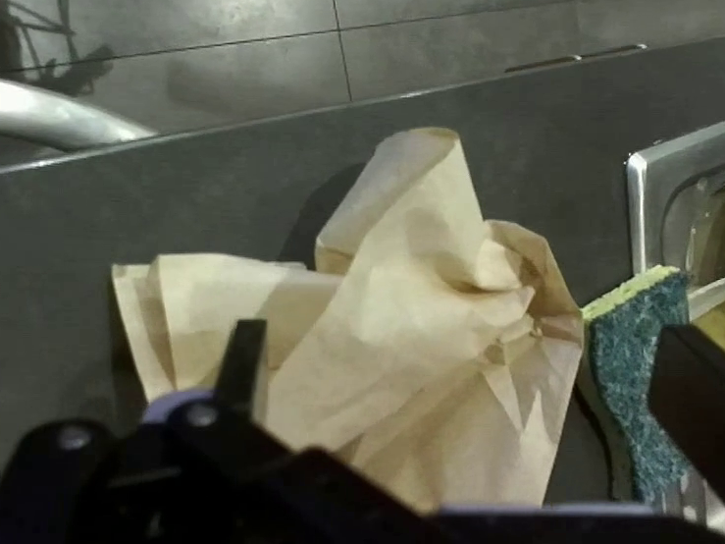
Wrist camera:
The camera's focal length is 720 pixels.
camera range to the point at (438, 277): 23.7 centimeters
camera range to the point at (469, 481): 24.8 centimeters
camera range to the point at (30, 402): 22.7 centimeters
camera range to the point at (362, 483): 9.1 centimeters
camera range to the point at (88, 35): 98.6 centimeters
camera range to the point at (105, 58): 100.1 centimeters
